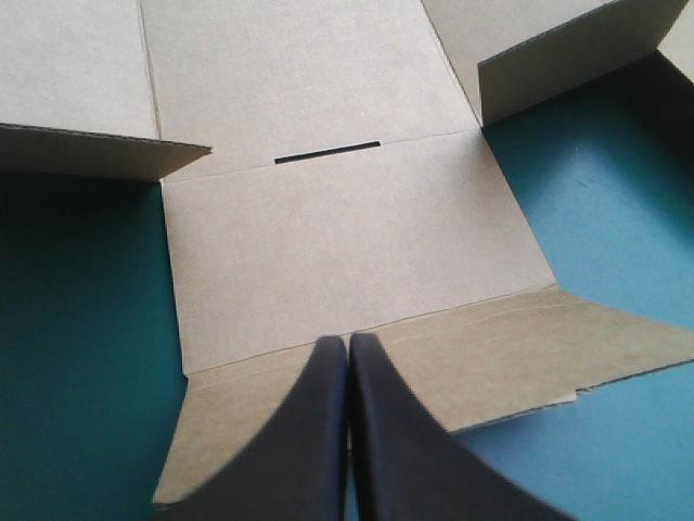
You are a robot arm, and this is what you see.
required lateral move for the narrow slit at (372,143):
Right.
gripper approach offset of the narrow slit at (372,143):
20 cm.
